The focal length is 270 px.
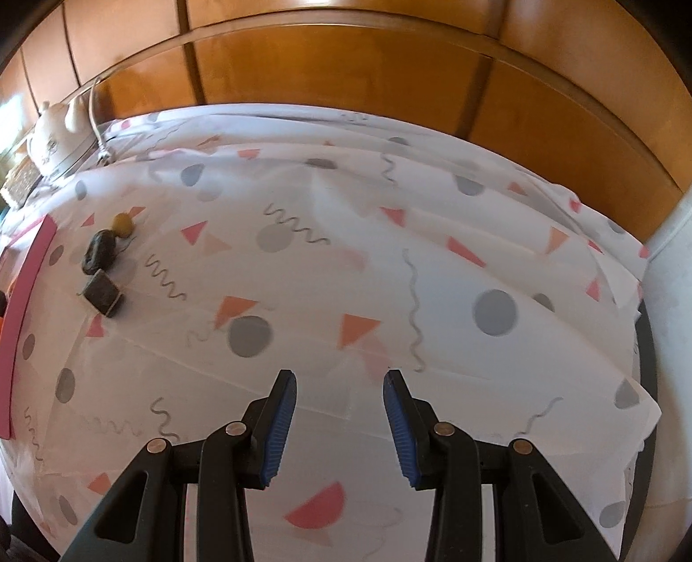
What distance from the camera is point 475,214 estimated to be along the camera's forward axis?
212 mm

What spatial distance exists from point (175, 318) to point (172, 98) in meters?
0.402

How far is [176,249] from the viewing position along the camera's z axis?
0.205 meters

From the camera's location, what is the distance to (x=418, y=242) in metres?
0.182

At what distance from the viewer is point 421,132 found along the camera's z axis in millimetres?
284

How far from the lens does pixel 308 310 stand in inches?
7.10

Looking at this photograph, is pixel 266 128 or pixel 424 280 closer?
pixel 424 280

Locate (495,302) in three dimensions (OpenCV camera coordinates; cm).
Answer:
(9.5, 1.2, 15.5)

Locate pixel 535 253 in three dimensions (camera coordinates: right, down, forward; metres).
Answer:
(0.175, -0.029, 0.208)

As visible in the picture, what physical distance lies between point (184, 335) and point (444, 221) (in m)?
0.220

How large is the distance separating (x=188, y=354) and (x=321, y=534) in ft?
0.468

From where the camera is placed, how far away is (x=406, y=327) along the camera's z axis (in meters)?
0.177

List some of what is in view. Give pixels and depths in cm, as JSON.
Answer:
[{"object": "cloth", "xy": [390, 279], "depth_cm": 19.4}]

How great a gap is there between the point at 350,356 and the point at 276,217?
5.26 inches

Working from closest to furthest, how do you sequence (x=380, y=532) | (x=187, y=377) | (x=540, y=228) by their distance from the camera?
(x=380, y=532), (x=187, y=377), (x=540, y=228)

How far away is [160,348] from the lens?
0.515ft

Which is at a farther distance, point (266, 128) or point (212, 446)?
point (266, 128)

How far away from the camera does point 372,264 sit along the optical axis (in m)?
0.199
